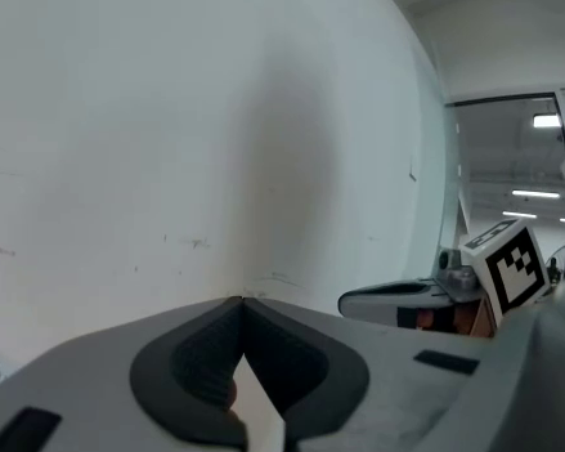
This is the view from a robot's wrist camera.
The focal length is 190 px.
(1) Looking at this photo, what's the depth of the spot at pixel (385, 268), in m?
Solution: around 0.663 metres
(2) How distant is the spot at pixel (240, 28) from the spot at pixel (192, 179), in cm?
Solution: around 28.4 centimetres
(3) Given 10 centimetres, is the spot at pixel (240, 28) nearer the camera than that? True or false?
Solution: false
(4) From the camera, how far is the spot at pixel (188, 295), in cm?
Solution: around 26.6 centimetres
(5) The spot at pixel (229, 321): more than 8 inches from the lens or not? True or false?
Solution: false
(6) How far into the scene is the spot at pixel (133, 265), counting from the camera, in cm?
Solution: around 21.1 centimetres
